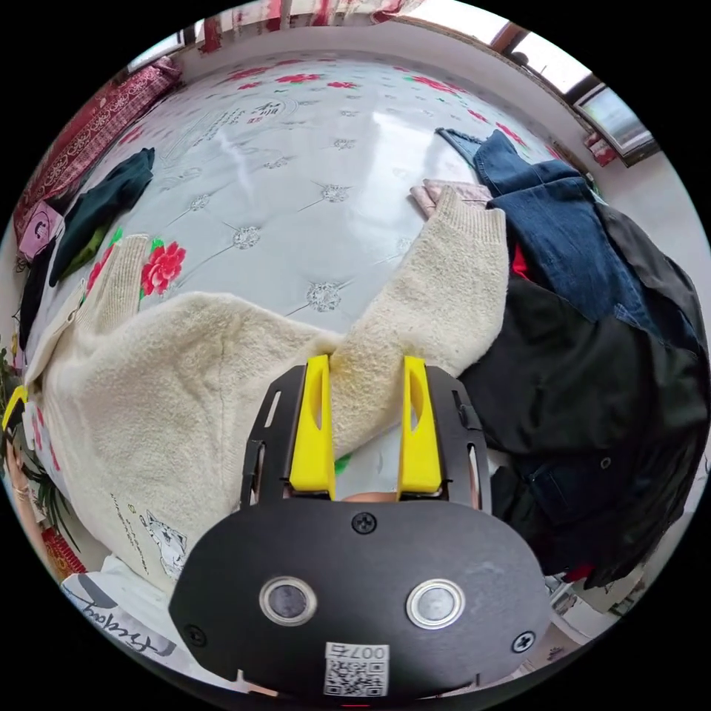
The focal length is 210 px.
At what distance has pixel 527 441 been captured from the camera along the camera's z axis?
184 millimetres

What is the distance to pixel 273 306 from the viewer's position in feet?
0.611

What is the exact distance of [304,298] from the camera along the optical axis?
0.625 ft

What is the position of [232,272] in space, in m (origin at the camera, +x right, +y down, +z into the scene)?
(-0.132, -0.095, 0.181)

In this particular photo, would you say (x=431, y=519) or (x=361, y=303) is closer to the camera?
(x=431, y=519)

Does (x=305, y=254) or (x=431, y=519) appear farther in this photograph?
(x=305, y=254)

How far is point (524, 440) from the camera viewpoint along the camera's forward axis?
0.608 feet

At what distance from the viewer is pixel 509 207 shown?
0.193m

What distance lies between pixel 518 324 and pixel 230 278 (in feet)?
1.076

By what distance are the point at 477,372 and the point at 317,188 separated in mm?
287

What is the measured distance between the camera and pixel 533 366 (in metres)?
0.196

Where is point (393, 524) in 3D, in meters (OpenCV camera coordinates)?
(0.009, 0.041, 0.043)

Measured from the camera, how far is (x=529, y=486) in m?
0.184

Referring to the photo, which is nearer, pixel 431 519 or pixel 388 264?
pixel 431 519

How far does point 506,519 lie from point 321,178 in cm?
49.5

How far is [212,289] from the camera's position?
178 millimetres

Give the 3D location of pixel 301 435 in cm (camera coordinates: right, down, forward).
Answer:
(-2.2, 2.7, 7.4)

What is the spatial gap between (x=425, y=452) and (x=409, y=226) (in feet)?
0.794

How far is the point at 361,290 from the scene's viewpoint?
19.8 centimetres

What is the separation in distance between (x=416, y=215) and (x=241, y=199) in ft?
0.715

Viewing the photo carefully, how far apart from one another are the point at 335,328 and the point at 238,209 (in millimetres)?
195
